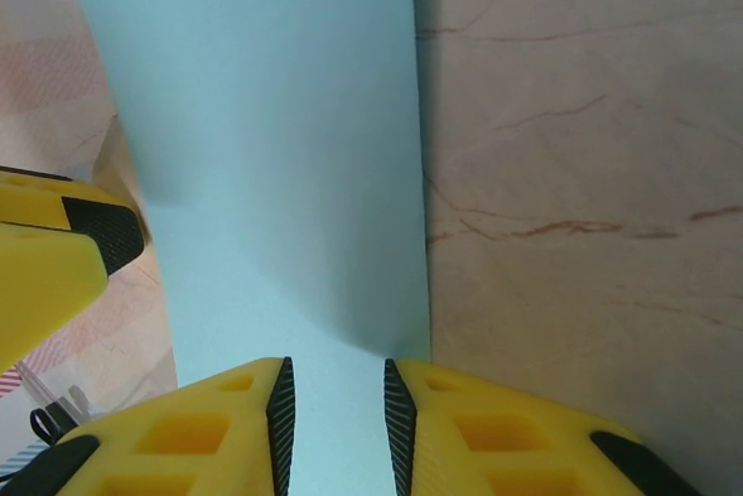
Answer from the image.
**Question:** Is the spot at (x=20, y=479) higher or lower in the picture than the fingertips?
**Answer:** lower

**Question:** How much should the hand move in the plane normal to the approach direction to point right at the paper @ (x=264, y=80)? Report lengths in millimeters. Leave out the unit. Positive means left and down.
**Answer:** (+14, -52)

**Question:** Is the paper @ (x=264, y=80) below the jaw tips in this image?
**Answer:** no

